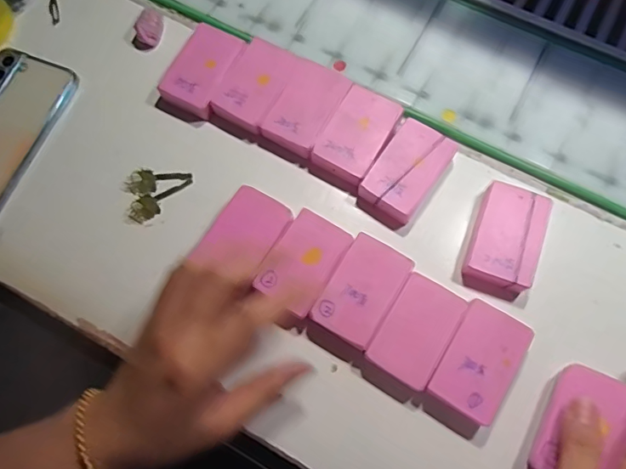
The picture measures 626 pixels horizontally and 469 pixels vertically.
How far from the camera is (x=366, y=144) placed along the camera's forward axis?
361 millimetres

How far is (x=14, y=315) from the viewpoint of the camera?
5.067 ft

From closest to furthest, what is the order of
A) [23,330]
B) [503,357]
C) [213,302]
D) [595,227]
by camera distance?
[213,302] < [503,357] < [595,227] < [23,330]

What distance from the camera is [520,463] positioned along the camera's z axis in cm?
30.7

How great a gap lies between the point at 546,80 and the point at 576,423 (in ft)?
0.849

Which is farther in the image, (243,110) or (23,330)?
(23,330)

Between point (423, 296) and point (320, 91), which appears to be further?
point (320, 91)

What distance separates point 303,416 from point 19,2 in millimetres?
422

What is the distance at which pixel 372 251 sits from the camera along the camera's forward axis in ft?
1.097

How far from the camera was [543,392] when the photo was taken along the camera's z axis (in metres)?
0.318

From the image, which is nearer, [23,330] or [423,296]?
[423,296]

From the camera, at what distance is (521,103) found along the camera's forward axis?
37.7 centimetres

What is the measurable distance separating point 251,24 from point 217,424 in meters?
0.315

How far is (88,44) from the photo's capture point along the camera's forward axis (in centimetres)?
41.1

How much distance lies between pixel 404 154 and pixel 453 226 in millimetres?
65

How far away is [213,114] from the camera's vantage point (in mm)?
383

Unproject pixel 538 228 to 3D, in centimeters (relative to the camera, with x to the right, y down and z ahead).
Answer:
(16.0, -0.5, 33.7)

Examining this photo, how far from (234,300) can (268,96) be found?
180 mm

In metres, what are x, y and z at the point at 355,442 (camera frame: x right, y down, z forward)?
(0.028, 0.135, 0.313)

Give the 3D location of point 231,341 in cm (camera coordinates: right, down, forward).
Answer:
(-4.3, 5.7, 25.6)

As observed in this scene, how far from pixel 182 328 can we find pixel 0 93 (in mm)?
280

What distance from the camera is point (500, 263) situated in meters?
0.325

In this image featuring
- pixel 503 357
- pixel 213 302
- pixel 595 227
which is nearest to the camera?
pixel 213 302
